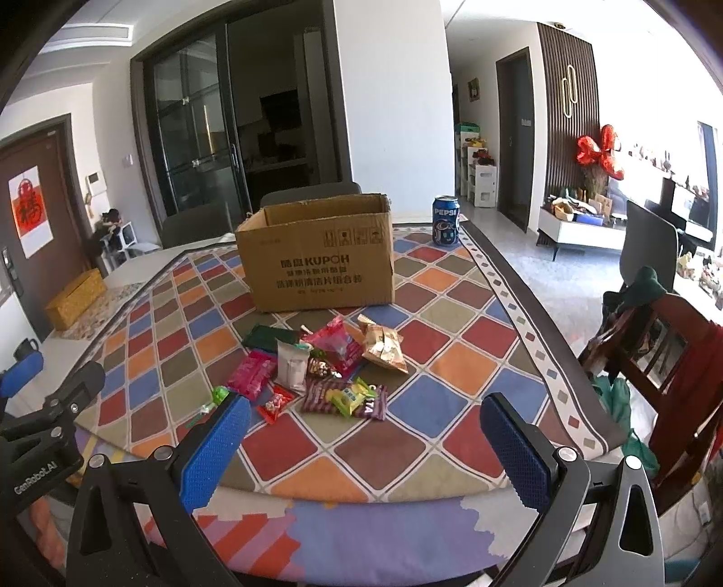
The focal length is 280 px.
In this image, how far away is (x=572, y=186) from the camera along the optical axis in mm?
1922

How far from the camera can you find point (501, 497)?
18.6 centimetres

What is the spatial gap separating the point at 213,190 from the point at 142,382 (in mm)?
1769

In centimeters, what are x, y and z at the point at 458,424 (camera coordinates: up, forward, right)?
(-11.6, 25.8, 9.6)

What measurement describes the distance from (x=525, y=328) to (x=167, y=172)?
230.9 cm

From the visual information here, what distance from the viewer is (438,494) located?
199 mm

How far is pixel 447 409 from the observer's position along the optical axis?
0.910ft

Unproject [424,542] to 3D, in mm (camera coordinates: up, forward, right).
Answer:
(-190, 167, 48)

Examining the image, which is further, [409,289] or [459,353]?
[409,289]

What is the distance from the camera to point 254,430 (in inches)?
10.77

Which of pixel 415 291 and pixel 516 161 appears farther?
pixel 516 161

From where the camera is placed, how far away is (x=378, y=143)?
4.417 ft

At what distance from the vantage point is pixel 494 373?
31.0 centimetres

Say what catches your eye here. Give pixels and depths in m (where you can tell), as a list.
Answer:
- purple bar (320,398): 0.298 m
- Pepsi can (446,221): 0.582 m
- golden bag (383,350): 0.312 m
- wooden chair (684,319)
- beige pouch (293,366): 0.303 m

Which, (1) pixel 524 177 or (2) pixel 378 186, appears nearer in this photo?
(2) pixel 378 186

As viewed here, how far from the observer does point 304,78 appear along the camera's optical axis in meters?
1.279

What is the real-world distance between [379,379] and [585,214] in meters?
2.477

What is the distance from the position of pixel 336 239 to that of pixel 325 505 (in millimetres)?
321
